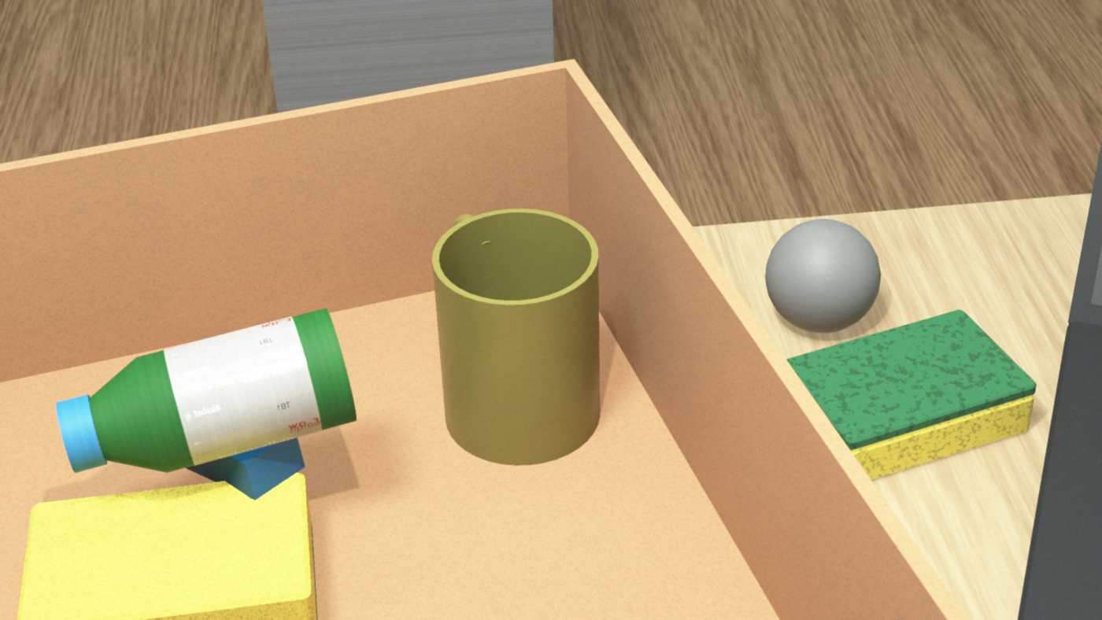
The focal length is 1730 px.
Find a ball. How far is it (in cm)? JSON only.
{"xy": [822, 275], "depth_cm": 82.9}
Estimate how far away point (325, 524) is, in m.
0.762
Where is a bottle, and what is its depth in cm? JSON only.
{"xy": [213, 398], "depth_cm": 69.3}
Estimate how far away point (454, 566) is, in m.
0.740
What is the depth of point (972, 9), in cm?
251.0
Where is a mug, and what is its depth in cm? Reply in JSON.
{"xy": [519, 348], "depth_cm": 74.8}
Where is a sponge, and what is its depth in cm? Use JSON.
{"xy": [918, 392], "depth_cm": 78.3}
